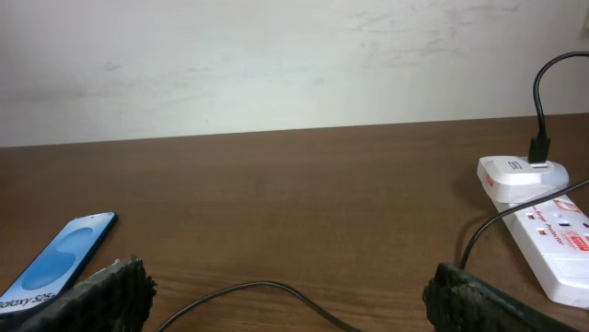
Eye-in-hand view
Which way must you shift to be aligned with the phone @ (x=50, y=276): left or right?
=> left
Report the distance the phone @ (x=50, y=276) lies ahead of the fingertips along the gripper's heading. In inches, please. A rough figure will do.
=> 7
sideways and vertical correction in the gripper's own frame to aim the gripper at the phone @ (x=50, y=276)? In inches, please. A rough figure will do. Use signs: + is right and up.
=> [-11, -7]
